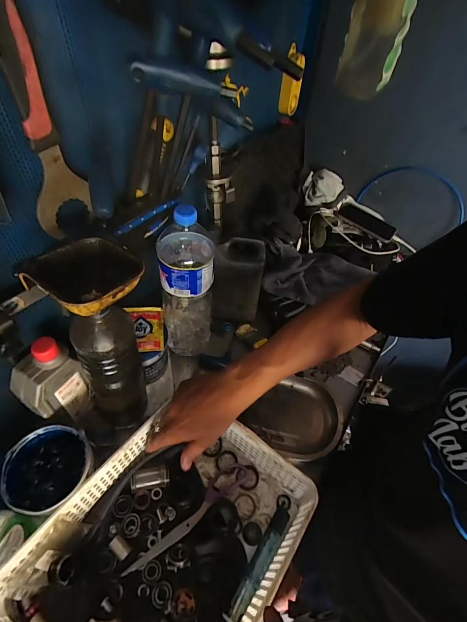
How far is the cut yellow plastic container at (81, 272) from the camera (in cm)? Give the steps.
Edges: (18, 273), (143, 273)
True size ≈ 13.4 cm
Size in pixels = 143 − 18 = 125 px
Focal length ≈ 320 px
Depth = focal length × true size ÷ size in pixels = 320 × 13.4 ÷ 125 = 34.3 cm
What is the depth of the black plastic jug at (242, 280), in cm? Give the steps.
Edges: (241, 237), (234, 322)
True size ≈ 17.5 cm
Size in pixels = √((241 − 234)² + (322 − 237)²) = 85 px
Depth = focal length × true size ÷ size in pixels = 320 × 17.5 ÷ 85 = 65.9 cm
